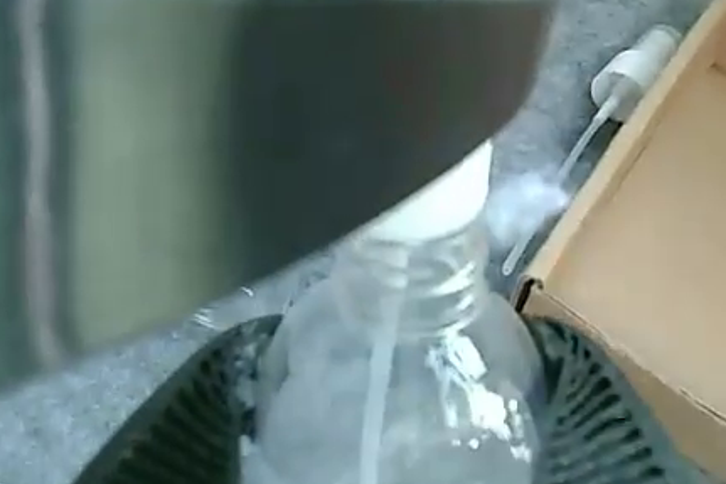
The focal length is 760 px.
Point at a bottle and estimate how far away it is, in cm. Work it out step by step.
Pixel: (403, 387)
Edges: (261, 369), (539, 369)
Size in pixels = 539 - 261 = 278 px
True size ≈ 3.9 cm
Depth = focal length * true size / size in pixels = 760 * 3.9 / 278 = 10.7 cm
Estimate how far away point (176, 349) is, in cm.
24.8
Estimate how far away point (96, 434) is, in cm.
23.2
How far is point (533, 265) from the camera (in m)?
0.227
